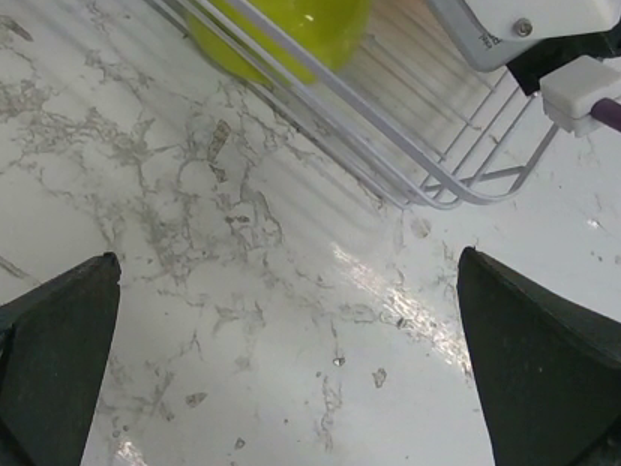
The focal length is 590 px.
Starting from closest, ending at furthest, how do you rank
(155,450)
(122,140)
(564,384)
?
(564,384), (155,450), (122,140)

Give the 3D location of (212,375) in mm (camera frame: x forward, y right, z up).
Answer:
(325, -54, -77)

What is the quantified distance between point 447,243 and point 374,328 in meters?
0.07

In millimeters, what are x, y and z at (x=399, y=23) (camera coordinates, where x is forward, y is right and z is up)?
(389, 60, 142)

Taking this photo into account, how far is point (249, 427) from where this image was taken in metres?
0.32

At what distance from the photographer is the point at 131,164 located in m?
0.34

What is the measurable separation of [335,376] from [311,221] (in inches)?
3.56

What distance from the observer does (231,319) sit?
33.2cm

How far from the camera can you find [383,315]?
0.35 metres

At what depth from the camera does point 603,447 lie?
82 mm

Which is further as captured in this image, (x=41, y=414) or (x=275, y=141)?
(x=275, y=141)

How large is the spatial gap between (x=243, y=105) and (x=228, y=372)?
15.8cm

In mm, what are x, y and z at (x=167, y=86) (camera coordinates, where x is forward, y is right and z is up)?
(349, -87, 89)

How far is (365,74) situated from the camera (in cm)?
37.7

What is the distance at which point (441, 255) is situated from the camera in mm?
365

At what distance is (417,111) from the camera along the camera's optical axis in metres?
0.38

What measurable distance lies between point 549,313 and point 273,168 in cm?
26.4

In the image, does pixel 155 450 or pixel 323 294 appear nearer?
pixel 155 450

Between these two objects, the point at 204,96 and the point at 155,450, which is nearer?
the point at 155,450

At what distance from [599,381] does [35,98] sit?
1.097 ft

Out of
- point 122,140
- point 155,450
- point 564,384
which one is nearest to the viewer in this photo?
point 564,384

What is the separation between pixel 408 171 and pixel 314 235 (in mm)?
75

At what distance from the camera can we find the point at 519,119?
1.127 feet
